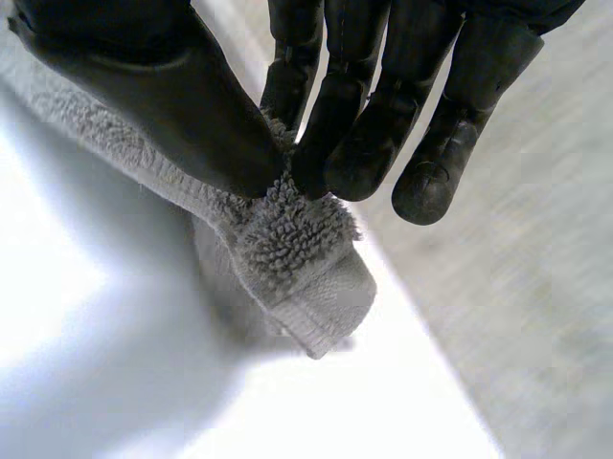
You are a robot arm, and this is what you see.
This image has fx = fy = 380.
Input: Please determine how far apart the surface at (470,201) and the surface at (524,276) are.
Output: Roughly 11.1 centimeters
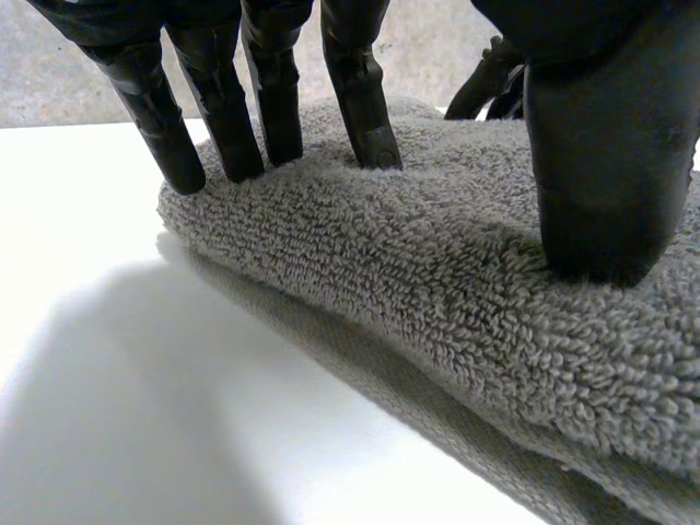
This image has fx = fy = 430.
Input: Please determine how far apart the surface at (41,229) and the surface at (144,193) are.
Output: Roughly 9.1 centimeters
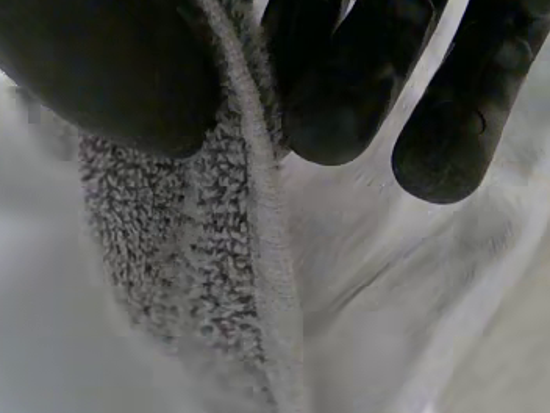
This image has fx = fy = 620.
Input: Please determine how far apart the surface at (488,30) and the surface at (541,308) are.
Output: Roughly 44.6 centimeters
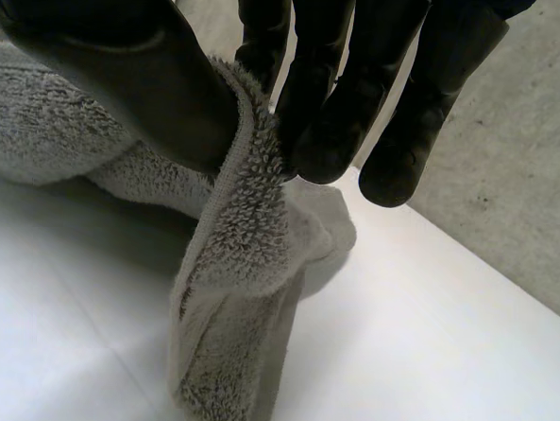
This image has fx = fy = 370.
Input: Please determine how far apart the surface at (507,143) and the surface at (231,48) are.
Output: Roughly 55.5 centimeters
